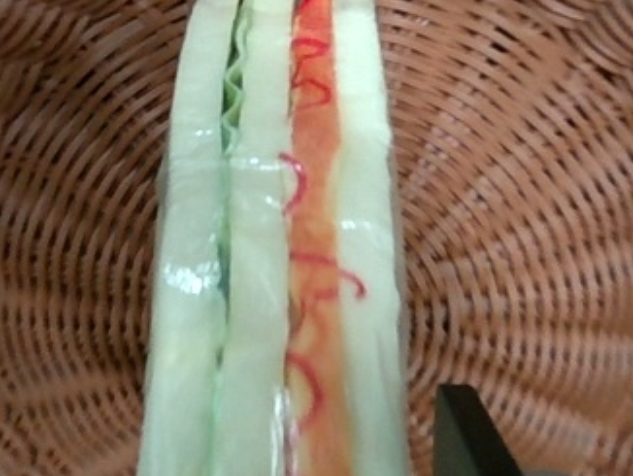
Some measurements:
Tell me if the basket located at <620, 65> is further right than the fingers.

yep

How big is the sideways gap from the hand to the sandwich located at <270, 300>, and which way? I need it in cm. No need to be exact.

1 right

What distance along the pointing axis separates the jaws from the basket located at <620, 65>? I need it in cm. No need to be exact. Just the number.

6

